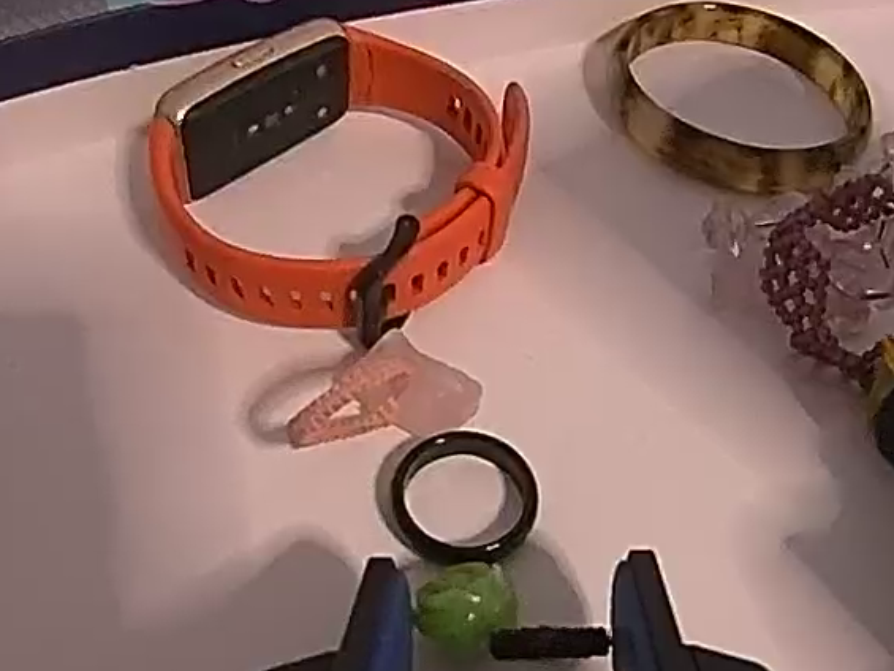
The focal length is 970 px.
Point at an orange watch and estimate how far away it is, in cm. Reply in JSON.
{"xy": [242, 111], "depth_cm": 17.7}
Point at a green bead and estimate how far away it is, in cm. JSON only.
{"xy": [462, 603], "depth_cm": 12.9}
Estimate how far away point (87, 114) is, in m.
0.18
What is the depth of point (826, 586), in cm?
14.4
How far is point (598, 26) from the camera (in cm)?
22.0
